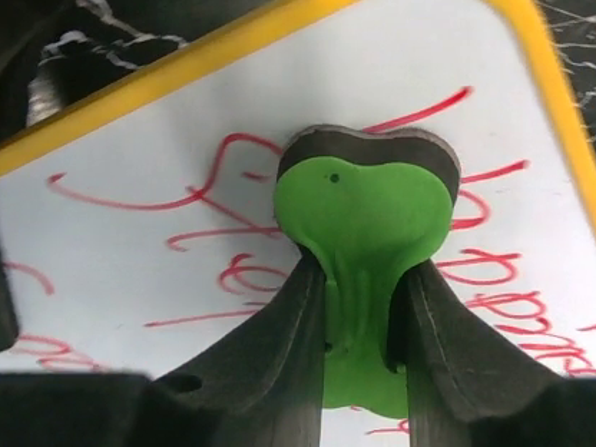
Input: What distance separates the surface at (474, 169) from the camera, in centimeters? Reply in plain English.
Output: From where the picture was taken, the surface at (474, 169) is about 13.4 cm away.
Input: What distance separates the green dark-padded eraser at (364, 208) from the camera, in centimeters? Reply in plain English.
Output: From where the picture was taken, the green dark-padded eraser at (364, 208) is about 12.0 cm away.
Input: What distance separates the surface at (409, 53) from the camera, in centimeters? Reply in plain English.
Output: From where the picture was taken, the surface at (409, 53) is about 11.6 cm away.
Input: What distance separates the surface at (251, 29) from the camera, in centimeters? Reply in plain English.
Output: From where the picture was taken, the surface at (251, 29) is about 11.7 cm away.
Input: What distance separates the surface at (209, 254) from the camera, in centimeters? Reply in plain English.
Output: From where the picture was taken, the surface at (209, 254) is about 16.1 cm away.
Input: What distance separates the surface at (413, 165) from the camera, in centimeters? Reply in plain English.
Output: From where the picture was taken, the surface at (413, 165) is about 11.4 cm away.
